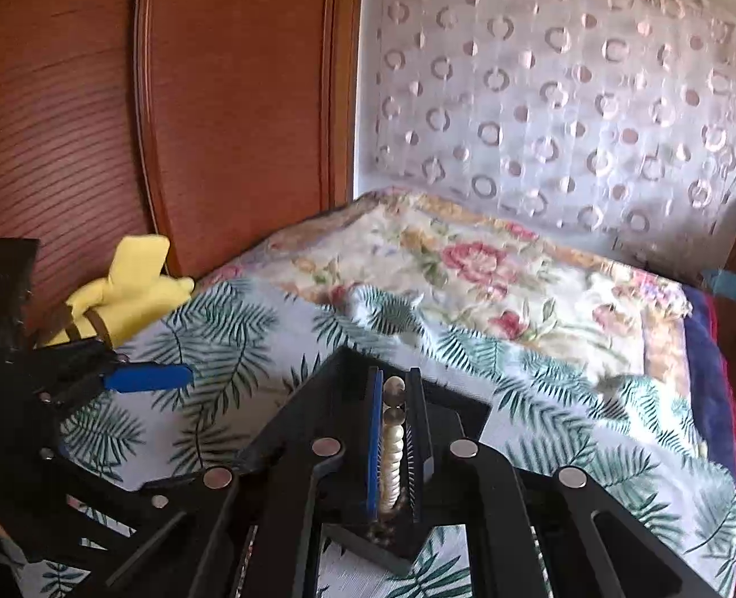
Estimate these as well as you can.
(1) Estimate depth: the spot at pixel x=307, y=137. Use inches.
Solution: About 45.1 inches.
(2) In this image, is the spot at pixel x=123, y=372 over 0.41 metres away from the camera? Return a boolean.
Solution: False
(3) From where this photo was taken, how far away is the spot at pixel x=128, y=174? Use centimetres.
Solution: 68.1 centimetres from the camera.
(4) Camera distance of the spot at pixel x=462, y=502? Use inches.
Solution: About 2.6 inches.
